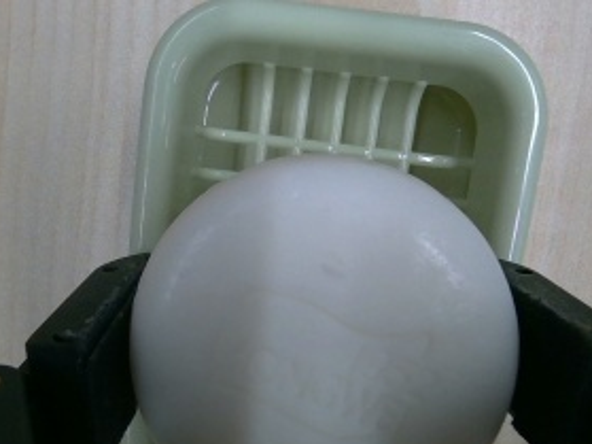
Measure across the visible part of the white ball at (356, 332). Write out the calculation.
Real size ≈ 6.1 cm
Endpoints: (132, 332), (516, 332)
Size in pixels = 516 - 132 = 384 px
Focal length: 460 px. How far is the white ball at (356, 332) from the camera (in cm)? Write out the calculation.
Depth = focal length · real size / size in pixels = 460 · 6.1 / 384 = 7.3 cm
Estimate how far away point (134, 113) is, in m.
0.129
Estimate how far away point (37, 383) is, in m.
0.067
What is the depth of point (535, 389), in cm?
7.7
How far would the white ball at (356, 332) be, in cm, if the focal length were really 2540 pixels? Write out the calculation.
Depth = focal length · real size / size in pixels = 2540 · 6.1 / 384 = 40.3 cm
